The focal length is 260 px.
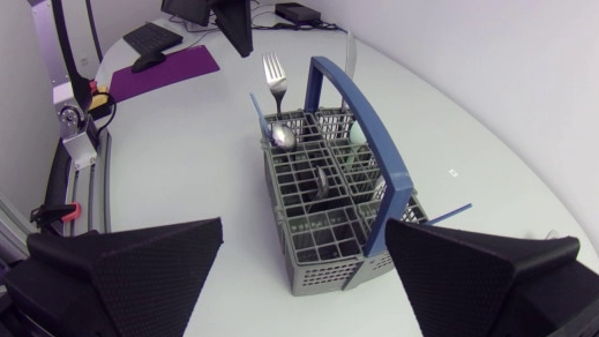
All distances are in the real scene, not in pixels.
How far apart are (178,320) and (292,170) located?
0.769 feet

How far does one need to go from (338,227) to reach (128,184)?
15.08 inches

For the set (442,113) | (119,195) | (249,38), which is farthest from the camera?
(442,113)

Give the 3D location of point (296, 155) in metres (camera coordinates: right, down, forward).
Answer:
(-0.004, -0.016, 0.309)

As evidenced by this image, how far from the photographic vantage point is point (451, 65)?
635mm

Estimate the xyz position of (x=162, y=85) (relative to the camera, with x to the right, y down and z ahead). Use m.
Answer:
(-0.383, -0.225, 0.632)

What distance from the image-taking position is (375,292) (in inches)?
12.26

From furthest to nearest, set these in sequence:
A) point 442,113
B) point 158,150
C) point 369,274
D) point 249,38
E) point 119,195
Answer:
point 442,113 > point 158,150 > point 119,195 > point 249,38 > point 369,274

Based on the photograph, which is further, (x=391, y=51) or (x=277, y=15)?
(x=277, y=15)

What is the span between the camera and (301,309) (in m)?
0.29

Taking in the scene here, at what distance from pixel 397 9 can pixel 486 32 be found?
1.091 feet

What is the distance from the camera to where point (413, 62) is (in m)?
0.76

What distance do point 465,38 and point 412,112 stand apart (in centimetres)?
28.7

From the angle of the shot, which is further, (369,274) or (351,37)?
(351,37)

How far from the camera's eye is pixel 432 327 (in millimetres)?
61

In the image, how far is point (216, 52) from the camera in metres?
0.79

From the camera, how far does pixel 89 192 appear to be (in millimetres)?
338

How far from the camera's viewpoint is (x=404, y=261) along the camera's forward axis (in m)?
0.09

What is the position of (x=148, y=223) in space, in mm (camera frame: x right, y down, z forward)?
(-237, 88, 358)

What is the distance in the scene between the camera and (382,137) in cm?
19.1

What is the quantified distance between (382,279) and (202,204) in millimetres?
289

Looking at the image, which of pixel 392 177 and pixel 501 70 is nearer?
pixel 392 177

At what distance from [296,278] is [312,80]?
0.24 metres
